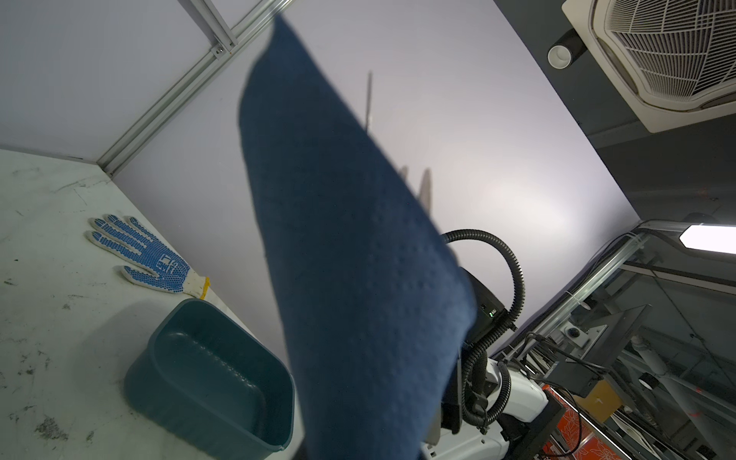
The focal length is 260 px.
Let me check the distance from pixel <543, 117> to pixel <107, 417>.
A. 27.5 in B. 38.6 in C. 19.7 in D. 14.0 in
B. 38.6 in
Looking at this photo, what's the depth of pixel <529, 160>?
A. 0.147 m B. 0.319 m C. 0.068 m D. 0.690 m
D. 0.690 m
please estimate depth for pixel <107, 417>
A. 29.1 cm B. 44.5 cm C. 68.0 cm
A. 29.1 cm
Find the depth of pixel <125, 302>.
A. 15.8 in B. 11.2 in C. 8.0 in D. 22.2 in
A. 15.8 in
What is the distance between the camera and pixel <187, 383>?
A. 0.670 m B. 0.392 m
B. 0.392 m
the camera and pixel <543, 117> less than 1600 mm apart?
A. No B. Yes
B. Yes
